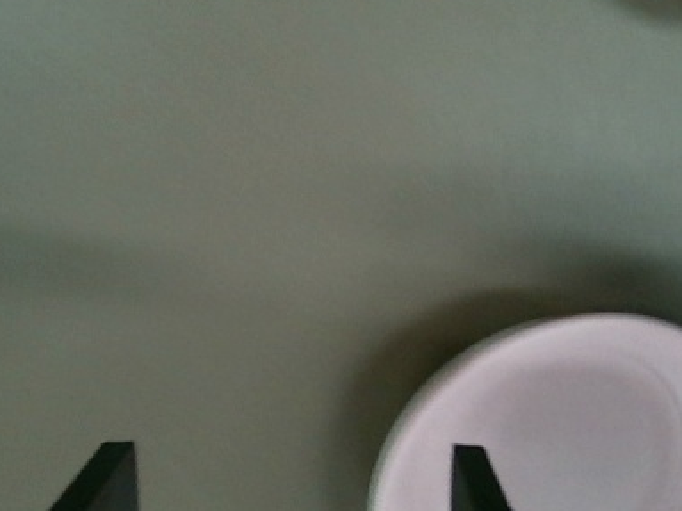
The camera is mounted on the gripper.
Question: The spot at pixel (451,403): more than 20 cm from the lens or not?
A) Yes B) No
Answer: A)

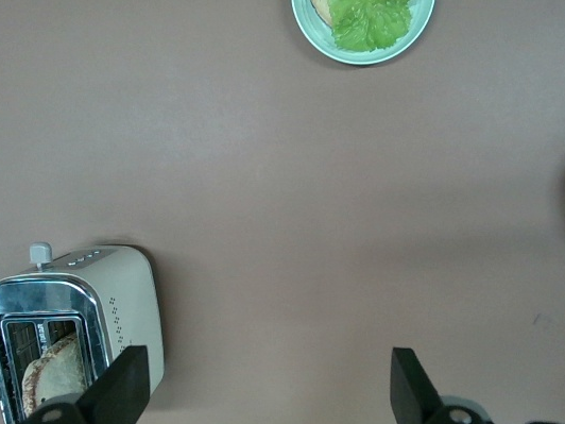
Question: The spot at pixel (82,417): more than 30 cm from the lens or not?
A) No B) Yes
Answer: A)

